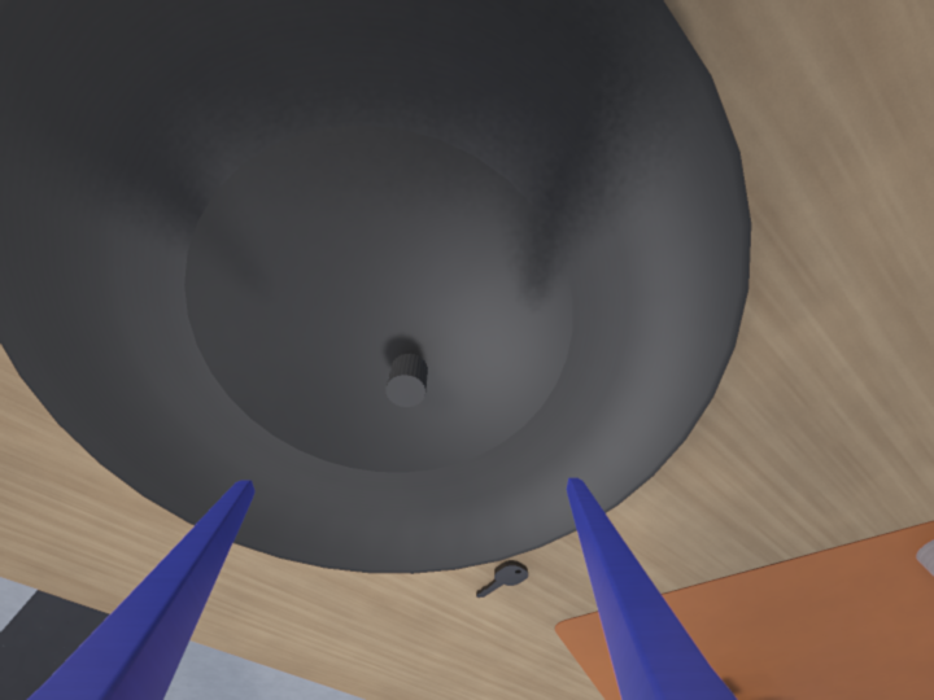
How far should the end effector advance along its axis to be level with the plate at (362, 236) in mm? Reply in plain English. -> About 63 millimeters, forward only.
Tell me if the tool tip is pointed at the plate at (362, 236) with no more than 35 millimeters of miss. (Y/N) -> N
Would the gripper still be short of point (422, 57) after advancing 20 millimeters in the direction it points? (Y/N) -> Y
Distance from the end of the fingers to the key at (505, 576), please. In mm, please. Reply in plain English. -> The gap is 169 millimeters.
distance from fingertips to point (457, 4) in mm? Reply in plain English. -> roughly 131 millimeters
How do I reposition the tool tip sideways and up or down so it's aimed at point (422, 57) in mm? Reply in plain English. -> The offset is 5 millimeters right and 109 millimeters up.
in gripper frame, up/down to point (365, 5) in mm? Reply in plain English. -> Approximately 119 millimeters up.
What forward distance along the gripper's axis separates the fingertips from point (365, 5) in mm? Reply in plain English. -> About 53 millimeters along the axis.
